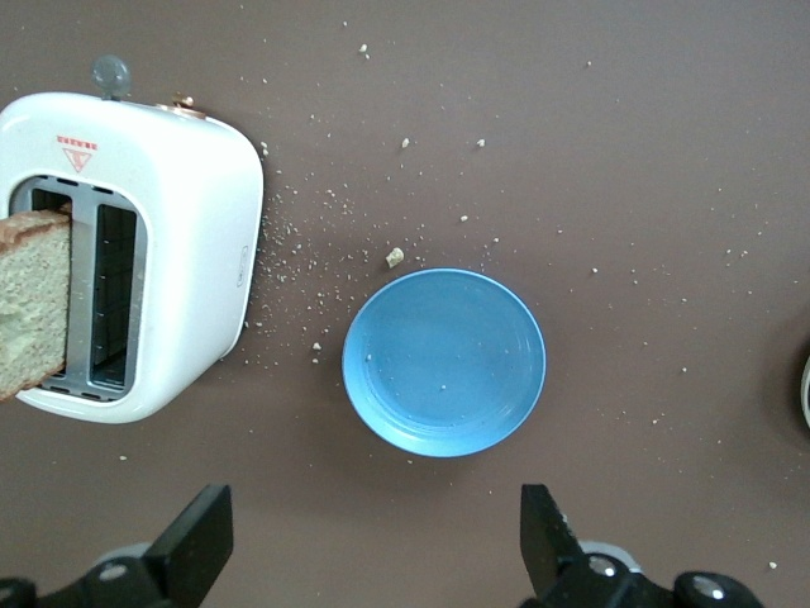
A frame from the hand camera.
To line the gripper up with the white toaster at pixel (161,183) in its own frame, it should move 14.2 cm left and 12.8 cm up.
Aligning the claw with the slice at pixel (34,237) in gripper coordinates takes 21.1 cm left and 9.4 cm up.
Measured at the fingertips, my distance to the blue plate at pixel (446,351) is 33.0 cm.
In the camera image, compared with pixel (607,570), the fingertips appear higher.
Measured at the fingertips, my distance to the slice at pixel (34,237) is 26.5 cm.
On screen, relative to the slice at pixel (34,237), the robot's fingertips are lower.
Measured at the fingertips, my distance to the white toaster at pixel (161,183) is 24.1 cm.
